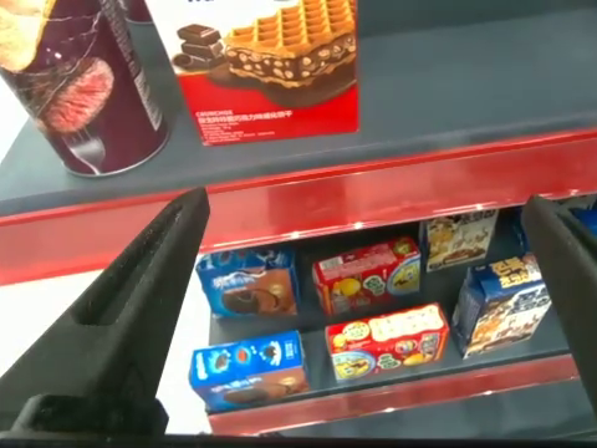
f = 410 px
Q1. How far do you reckon the maroon can at (77, 75) is from the wafer box at (266, 62)?
A. 0.207 meters
B. 0.060 meters
C. 0.091 meters
D. 0.137 meters
A1. C

Q2. Quick one: depth of the maroon can at (77, 75)?
A. 0.206 meters
B. 0.132 meters
A2. A

Q3. Can you tell me which is farther away, the surface at (5, 28) or the surface at (117, 151)?
A. the surface at (117, 151)
B. the surface at (5, 28)
A3. A

